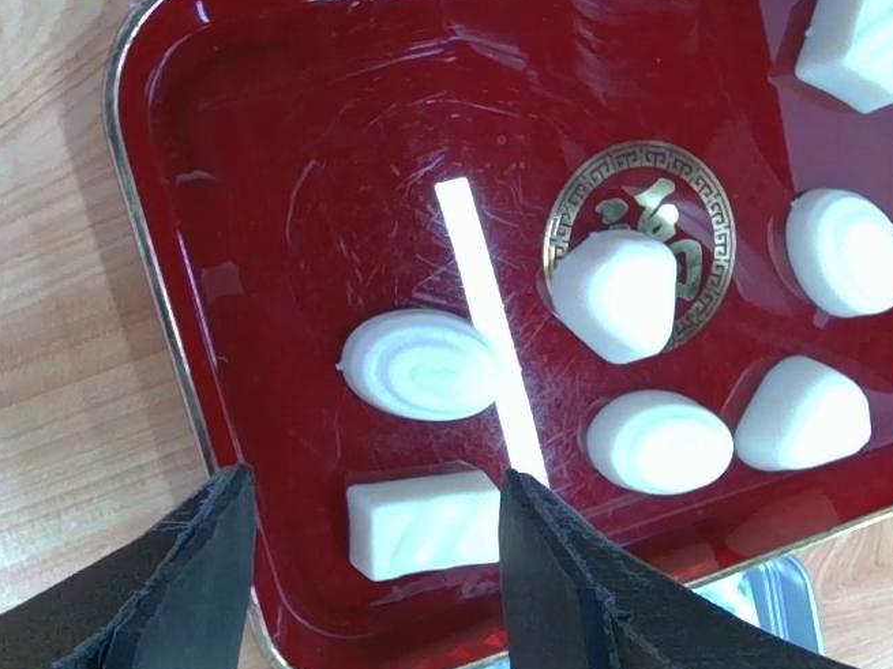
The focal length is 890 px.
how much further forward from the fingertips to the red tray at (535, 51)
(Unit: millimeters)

approx. 115 mm

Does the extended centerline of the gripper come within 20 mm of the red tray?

no

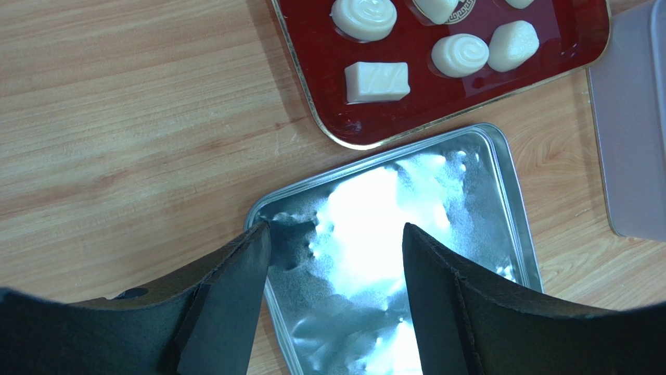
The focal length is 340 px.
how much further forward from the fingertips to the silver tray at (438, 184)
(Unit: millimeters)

approx. 70 mm

